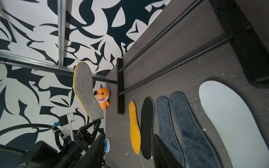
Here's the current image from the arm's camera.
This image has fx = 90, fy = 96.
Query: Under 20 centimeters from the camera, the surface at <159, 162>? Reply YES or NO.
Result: YES
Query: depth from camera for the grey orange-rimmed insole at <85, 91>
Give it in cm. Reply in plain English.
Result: About 40.0 centimeters from the camera.
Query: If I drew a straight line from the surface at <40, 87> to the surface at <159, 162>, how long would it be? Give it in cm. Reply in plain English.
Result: They're about 94.1 centimeters apart.
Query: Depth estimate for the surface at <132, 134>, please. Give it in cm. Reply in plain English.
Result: 49.6 centimeters, roughly.
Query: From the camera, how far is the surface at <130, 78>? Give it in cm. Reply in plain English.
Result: I'd estimate 59.6 centimeters.
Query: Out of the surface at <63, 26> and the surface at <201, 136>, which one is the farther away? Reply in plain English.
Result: The surface at <63, 26> is further away.
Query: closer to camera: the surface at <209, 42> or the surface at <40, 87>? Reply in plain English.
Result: The surface at <209, 42> is in front.
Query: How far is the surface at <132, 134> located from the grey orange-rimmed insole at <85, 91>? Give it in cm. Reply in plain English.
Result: Just about 31.1 centimeters.
